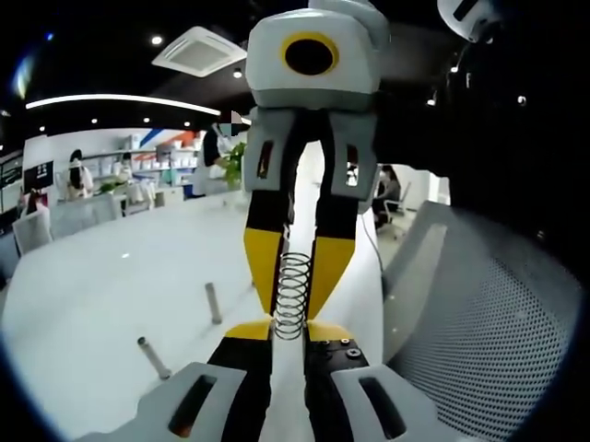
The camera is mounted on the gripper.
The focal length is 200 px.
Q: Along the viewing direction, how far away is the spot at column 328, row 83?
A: 0.084 meters
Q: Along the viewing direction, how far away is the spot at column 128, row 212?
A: 1.900 meters
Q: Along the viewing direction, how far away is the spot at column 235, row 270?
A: 0.362 meters
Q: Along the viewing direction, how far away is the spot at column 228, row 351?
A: 0.068 meters
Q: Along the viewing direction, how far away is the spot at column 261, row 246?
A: 0.100 meters
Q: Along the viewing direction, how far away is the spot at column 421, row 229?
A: 0.277 meters
